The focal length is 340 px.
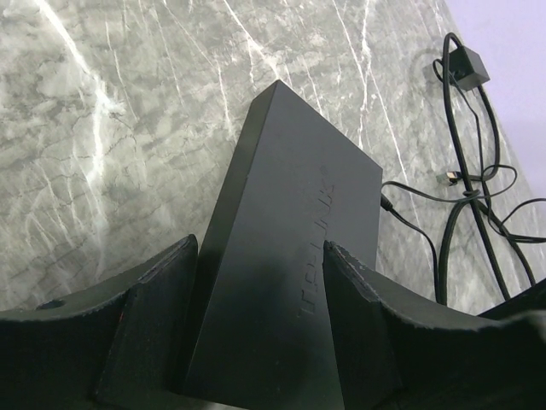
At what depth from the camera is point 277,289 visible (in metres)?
0.14

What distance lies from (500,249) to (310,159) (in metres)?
0.37

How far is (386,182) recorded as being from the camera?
28.0cm

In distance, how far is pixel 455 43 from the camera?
478 millimetres

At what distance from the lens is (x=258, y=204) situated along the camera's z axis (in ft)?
0.49

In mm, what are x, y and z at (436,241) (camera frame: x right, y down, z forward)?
(155, 32, 312)

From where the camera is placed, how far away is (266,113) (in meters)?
0.17

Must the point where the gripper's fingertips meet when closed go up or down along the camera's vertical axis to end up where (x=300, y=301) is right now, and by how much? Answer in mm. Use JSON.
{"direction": "down", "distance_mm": 24}

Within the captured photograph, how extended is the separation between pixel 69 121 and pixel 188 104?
58 millimetres

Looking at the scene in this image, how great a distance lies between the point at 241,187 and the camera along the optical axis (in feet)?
0.49

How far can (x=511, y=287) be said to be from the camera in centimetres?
40.8

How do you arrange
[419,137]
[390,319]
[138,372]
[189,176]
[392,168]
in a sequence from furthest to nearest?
1. [419,137]
2. [392,168]
3. [189,176]
4. [138,372]
5. [390,319]

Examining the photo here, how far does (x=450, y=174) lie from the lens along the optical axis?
13.89 inches

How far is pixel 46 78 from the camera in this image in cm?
13.3

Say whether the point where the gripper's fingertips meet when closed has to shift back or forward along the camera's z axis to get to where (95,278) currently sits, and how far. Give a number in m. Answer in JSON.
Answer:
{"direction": "back", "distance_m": 0.023}

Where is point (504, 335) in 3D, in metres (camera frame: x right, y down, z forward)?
(0.027, 0.015, 0.038)

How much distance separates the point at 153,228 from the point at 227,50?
12.1cm

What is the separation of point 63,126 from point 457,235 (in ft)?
1.17

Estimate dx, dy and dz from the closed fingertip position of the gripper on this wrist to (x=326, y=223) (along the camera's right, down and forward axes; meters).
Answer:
(0.034, -0.009, 0.024)

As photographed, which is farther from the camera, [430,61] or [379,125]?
[430,61]

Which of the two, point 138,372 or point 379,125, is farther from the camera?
point 379,125

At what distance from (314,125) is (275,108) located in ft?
0.09

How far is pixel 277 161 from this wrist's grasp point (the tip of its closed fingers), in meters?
0.04

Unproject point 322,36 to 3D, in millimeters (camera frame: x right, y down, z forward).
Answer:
(42, -142, 276)

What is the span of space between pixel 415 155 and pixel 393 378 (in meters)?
0.30

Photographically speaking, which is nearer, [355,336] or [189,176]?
[355,336]

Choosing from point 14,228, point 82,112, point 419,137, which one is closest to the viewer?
point 14,228
